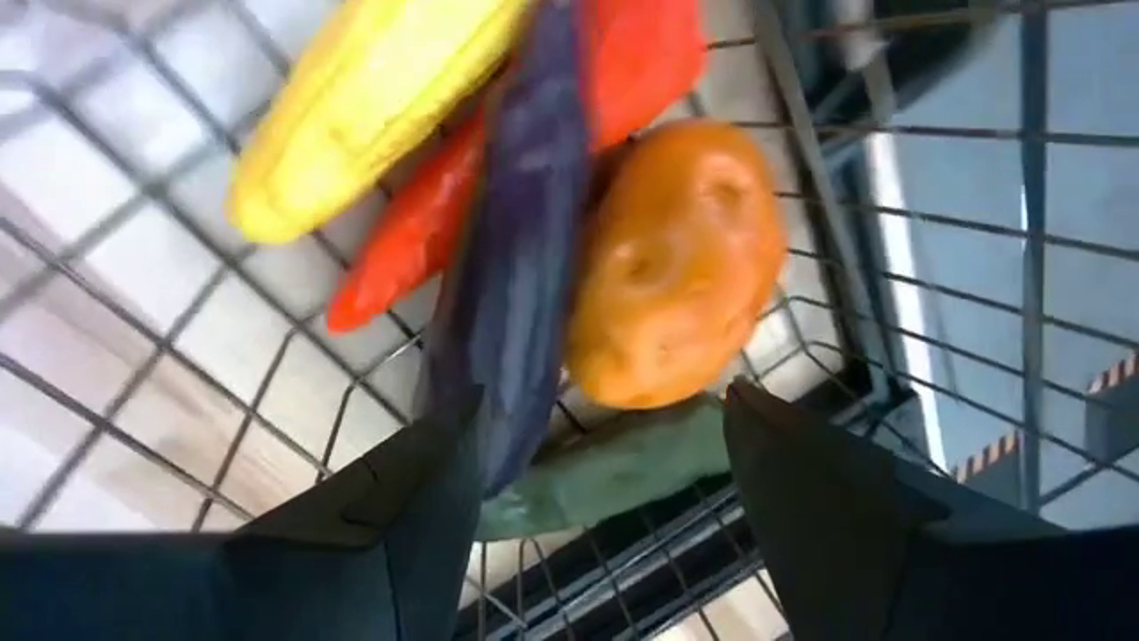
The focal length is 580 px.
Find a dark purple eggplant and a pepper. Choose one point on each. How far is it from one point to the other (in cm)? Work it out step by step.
Dark purple eggplant: at (495, 330), depth: about 15.4 cm
Pepper: at (643, 34), depth: about 15.3 cm
Gap in the image plane: about 8.7 cm
Depth gap = 15.4 - 15.3 = 0.1 cm
Total distance = sqrt(gap in the image plane^2 + depth gap^2) = sqrt(8.7^2 + 0.1^2) = 8.7 cm
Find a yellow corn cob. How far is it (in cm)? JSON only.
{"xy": [401, 54], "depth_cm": 13.4}
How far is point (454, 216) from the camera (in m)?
0.168
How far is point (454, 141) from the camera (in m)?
0.164
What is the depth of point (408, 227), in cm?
16.6
